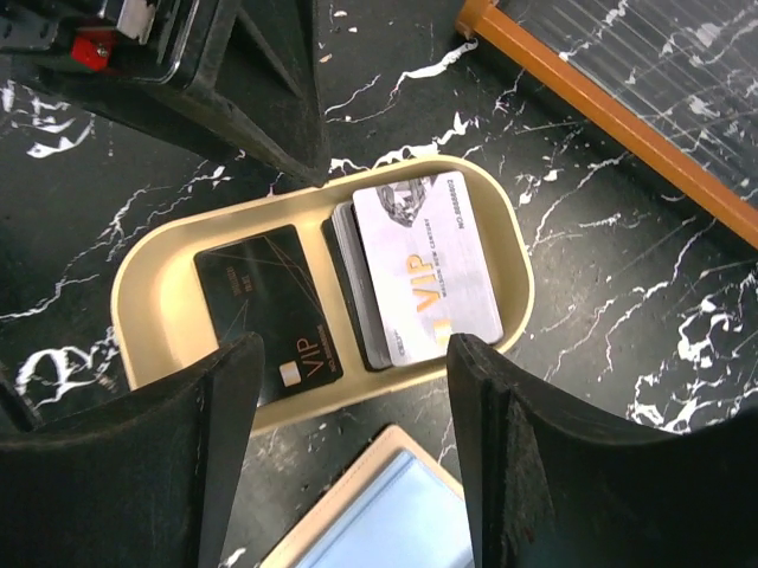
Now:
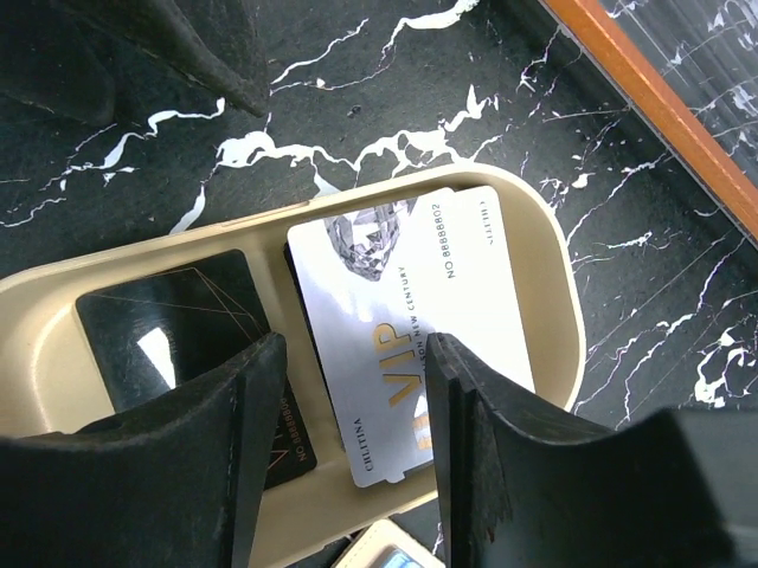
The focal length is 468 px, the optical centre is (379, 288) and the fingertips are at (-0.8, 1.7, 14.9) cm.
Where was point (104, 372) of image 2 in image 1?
[212, 311]
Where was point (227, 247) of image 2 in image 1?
[287, 223]
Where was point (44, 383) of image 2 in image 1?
[174, 317]
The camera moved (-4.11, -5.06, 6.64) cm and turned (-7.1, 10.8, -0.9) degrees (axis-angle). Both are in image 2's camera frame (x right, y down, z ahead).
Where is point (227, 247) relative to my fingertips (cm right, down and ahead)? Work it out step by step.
Same point in image 1: (287, 223)
Lens distortion: small
Without the rotation = (287, 223) rotated by (7.1, -10.8, 0.9) degrees = (188, 154)
Disparity in y = 154 - 247 = -93 px
Pixels from centre = 154 - 288 = -134 px
Depth = (focal length * move down - pixels from centre * move ahead) / disparity = (468 * (-5.06) - (-134) * 6.64) / (-93) = (-2368.08 - (-889.76)) / (-93) = -1478.32 / (-93) = 15.9 cm
Right of the camera = (x - centre x) * depth / focal length = (227 - 379) * 15.9 / 468 = -5.2 cm
Down from the camera = (y - centre y) * depth / focal length = (247 - 288) * 15.9 / 468 = -1.4 cm
Offset = (right, down, depth) - fingertips = (-5.2, -1.4, 15.9) - (-0.8, 1.7, 14.9) = (-4.4, -3.1, 1.0) cm
Between the fingers? no
